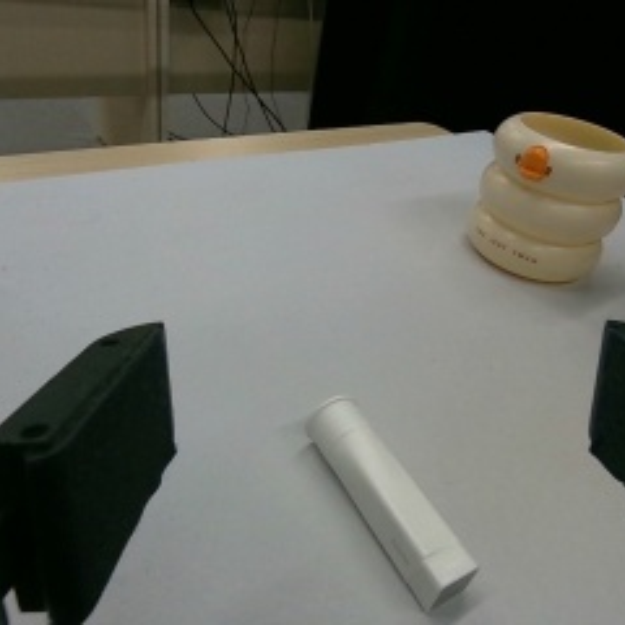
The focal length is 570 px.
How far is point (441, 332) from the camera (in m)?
0.345
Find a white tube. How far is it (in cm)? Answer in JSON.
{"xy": [433, 561], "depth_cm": 19.6}
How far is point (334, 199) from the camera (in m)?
0.479
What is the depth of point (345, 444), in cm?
23.4
